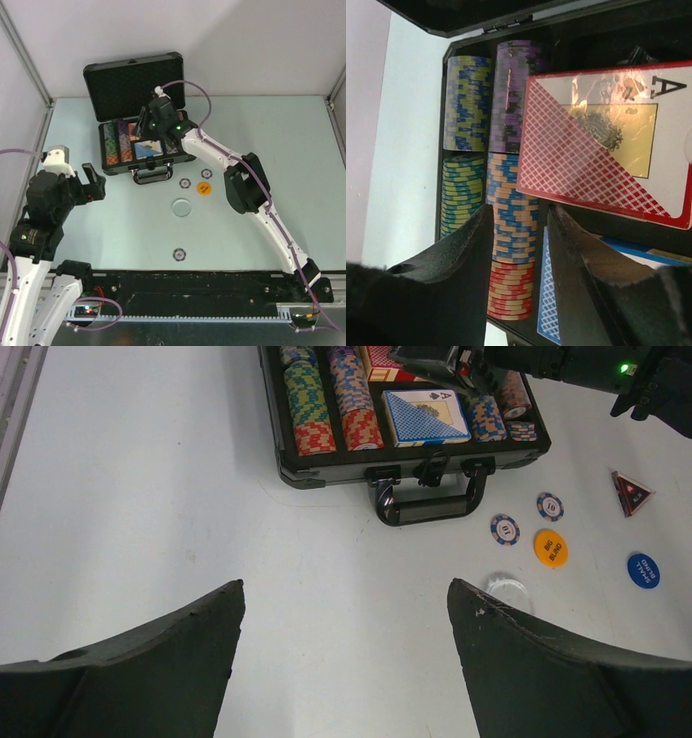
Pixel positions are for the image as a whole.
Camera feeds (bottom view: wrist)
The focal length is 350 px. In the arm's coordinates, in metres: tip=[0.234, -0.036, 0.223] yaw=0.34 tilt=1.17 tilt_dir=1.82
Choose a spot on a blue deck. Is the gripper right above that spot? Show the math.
Blue deck: pixel (425, 418)
Where the gripper would land: (301, 622)
Error right in the image ≈ 0.121 m
Error up in the image ≈ 0.216 m
Image right, in the arm's axes = (cos(yaw), sin(yaw)) = (cos(0.34), sin(0.34)) = (0.943, 0.333)
Image up, in the arm's axes = (-sin(yaw), cos(yaw)) = (-0.333, 0.943)
Move = error right × image right + error up × image up = 0.121 × (0.943, 0.333) + 0.216 × (-0.333, 0.943) = (0.042, 0.244) m
Target = tip + move = (0.234, -0.036) + (0.042, 0.244) = (0.276, 0.208) m
Distance to move = √(0.042² + 0.244²) = 0.248 m
Lined up (within 0.02 m)? 0.248 ≥ 0.02, so no
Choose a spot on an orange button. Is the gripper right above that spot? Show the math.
Orange button: pixel (551, 547)
Where the gripper would land: (301, 622)
Error right in the image ≈ 0.319 m
Error up in the image ≈ 0.099 m
Image right, in the arm's axes = (cos(yaw), sin(yaw)) = (cos(0.34), sin(0.34)) = (0.943, 0.333)
Image up, in the arm's axes = (-sin(yaw), cos(yaw)) = (-0.333, 0.943)
Move = error right × image right + error up × image up = 0.319 × (0.943, 0.333) + 0.099 × (-0.333, 0.943) = (0.268, 0.200) m
Target = tip + move = (0.234, -0.036) + (0.268, 0.200) = (0.502, 0.164) m
Distance to move = √(0.268² + 0.200²) = 0.334 m
Lined up (within 0.02 m)? 0.334 ≥ 0.02, so no
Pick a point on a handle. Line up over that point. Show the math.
Handle: pixel (428, 500)
Where the gripper would land: (301, 622)
Error right in the image ≈ 0.138 m
Error up in the image ≈ 0.137 m
Image right, in the arm's axes = (cos(yaw), sin(yaw)) = (cos(0.34), sin(0.34)) = (0.943, 0.333)
Image up, in the arm's axes = (-sin(yaw), cos(yaw)) = (-0.333, 0.943)
Move = error right × image right + error up × image up = 0.138 × (0.943, 0.333) + 0.137 × (-0.333, 0.943) = (0.085, 0.175) m
Target = tip + move = (0.234, -0.036) + (0.085, 0.175) = (0.319, 0.139) m
Distance to move = √(0.085² + 0.175²) = 0.195 m
Already lined up (within 0.02 m)? 0.195 ≥ 0.02, so no
